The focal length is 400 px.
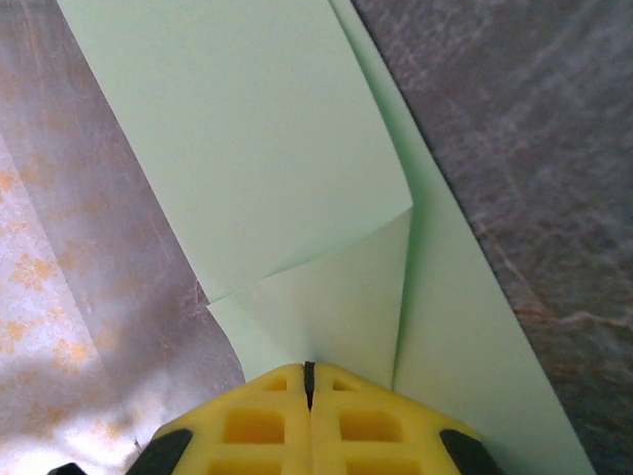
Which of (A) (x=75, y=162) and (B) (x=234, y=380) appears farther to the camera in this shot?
(A) (x=75, y=162)

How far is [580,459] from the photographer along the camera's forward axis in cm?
5.1

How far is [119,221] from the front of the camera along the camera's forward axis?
195 millimetres

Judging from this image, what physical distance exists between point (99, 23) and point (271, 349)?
11.0cm

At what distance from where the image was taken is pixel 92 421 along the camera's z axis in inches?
24.89

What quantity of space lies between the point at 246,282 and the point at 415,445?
5.9 centimetres

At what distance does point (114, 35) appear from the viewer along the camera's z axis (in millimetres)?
114

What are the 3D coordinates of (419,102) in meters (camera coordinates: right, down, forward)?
(0.013, -0.017, 0.050)

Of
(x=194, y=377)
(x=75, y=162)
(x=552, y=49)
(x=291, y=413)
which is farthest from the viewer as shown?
(x=75, y=162)

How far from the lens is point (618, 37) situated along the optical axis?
0.034 meters

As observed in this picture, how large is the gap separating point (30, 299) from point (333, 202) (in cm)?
68.9

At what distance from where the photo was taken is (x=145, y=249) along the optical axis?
17.5 cm

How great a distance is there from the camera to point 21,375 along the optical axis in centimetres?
58.4

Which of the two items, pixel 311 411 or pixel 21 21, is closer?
pixel 311 411

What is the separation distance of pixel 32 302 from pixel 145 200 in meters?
0.586

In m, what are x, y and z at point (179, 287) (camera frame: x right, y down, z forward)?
(-0.053, 0.020, 0.156)

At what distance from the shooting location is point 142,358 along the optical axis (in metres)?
0.288

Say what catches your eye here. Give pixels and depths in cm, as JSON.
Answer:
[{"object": "paper", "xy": [250, 144], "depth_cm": 8.1}]
